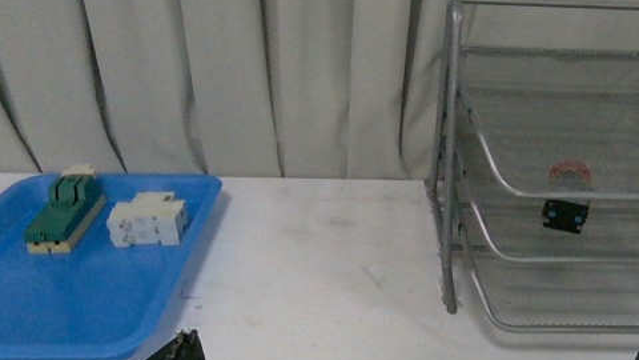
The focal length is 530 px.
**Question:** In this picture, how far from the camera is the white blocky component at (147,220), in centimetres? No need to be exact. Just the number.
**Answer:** 59

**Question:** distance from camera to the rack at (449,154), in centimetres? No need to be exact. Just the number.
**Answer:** 50

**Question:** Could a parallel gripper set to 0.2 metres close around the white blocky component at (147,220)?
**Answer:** yes

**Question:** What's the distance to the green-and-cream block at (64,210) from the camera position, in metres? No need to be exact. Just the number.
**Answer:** 0.61

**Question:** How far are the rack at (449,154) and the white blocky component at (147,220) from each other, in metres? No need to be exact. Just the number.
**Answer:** 0.34

